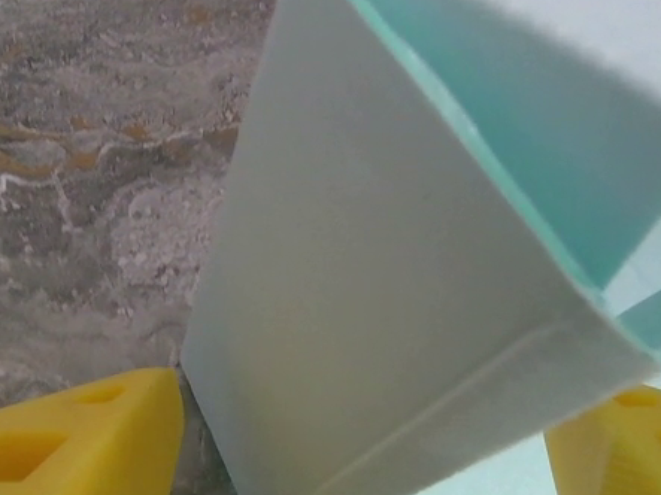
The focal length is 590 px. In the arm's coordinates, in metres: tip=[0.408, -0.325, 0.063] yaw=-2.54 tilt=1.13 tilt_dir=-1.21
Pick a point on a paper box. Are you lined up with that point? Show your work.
Paper box: at (361, 272)
Spot straight below the gripper: (272, 451)
Error right in the picture ~ -0.019 m, after correcting for the viewing angle (in raw pixels, the point is right of the landing spot)
Error up in the picture ~ 0.000 m
Picture right, in the arm's axes = (cos(yaw), sin(yaw)) = (cos(-2.54), sin(-2.54)) = (-0.824, -0.566)
Picture up, in the arm's axes = (-sin(yaw), cos(yaw)) = (0.566, -0.824)
Move = error right * picture right + error up * picture up = -0.019 * (-0.824, -0.566) + 0.000 * (0.566, -0.824) = (0.016, 0.011) m
Target = tip + move = (0.408, -0.325) + (0.016, 0.011) = (0.424, -0.314) m
Length of the move = sqrt(0.016**2 + 0.011**2) = 0.019 m
Lined up (within 0.02 m)? 0.019 < 0.02, so yes
